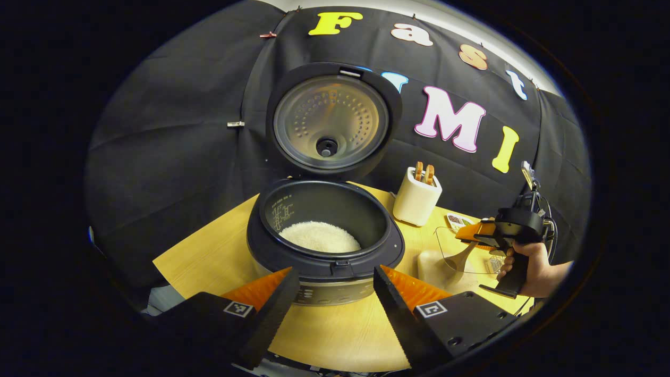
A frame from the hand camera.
Question: Along the viewing direction, how far away is the point at [354, 173]? A rough figure will do.
Answer: It's roughly 35cm from the lens.

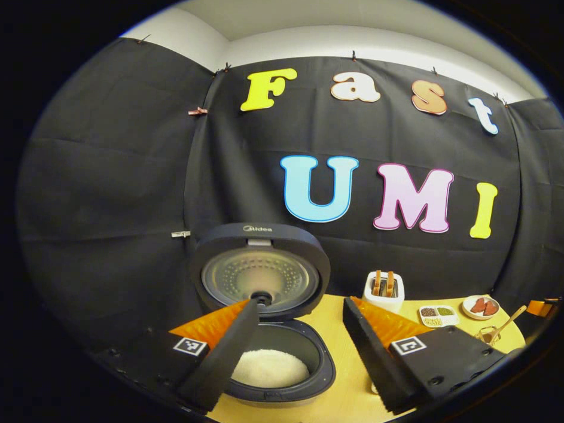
Question: Along the viewing direction, how far away is the point at [189, 219]? A rough figure will do.
Answer: It's roughly 92cm from the lens.

